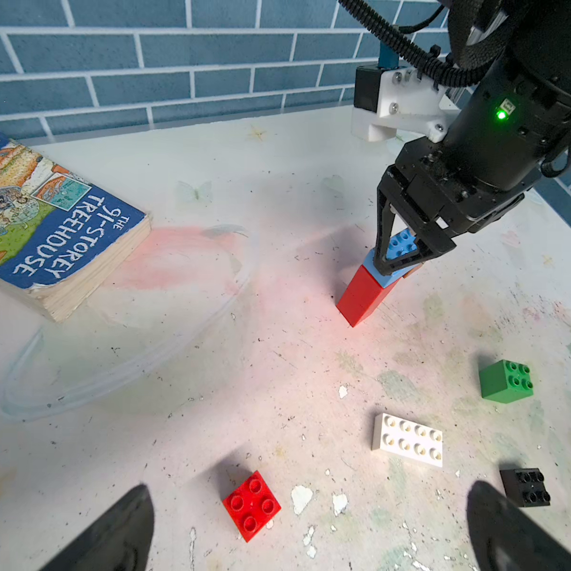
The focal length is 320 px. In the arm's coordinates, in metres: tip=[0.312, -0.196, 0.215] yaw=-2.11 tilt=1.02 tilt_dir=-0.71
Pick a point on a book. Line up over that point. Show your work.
Book: at (11, 215)
Where the gripper would land: (251, 498)
Error right in the picture: about -0.238 m
Error up in the picture: about 0.215 m
Picture right, in the arm's axes = (cos(yaw), sin(yaw)) = (cos(-2.11), sin(-2.11)) = (-0.513, -0.858)
Picture up, in the arm's axes = (-sin(yaw), cos(yaw)) = (0.858, -0.513)
Move = error right * picture right + error up * picture up = -0.238 * (-0.513, -0.858) + 0.215 * (0.858, -0.513) = (0.307, 0.094) m
New position = tip + move = (0.312, -0.196) + (0.307, 0.094) = (0.619, -0.102) m
Length of the move = sqrt(0.307^2 + 0.094^2) = 0.321 m
Lined up already (within 0.02 m)? 0.321 >= 0.02, so no
